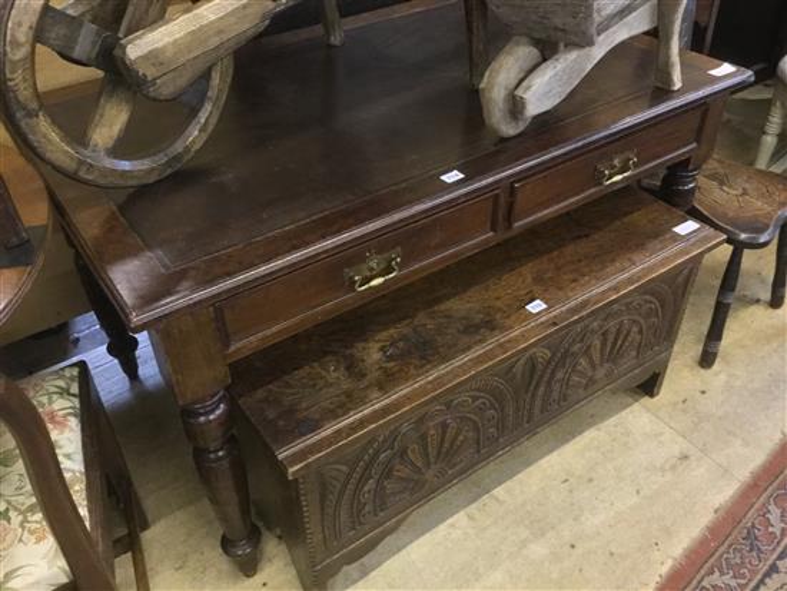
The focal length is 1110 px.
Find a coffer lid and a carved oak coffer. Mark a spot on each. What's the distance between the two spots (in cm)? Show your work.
Coffer lid: at (454, 325), depth ~ 227.8 cm
Carved oak coffer: at (455, 369), depth ~ 219.1 cm
Gap across the image ~ 8.5 cm
Depth gap = 227.8 - 219.1 = 8.7 cm
Distance = sqrt(gap across the image**2 + depth gap**2) = sqrt(8.5**2 + 8.7**2) = 12.2 cm
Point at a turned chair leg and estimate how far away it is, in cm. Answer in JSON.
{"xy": [721, 308], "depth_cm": 282.7}
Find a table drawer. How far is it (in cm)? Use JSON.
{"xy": [354, 272], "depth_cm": 206.2}
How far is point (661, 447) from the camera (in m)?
2.72
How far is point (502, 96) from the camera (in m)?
2.13
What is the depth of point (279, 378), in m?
2.18
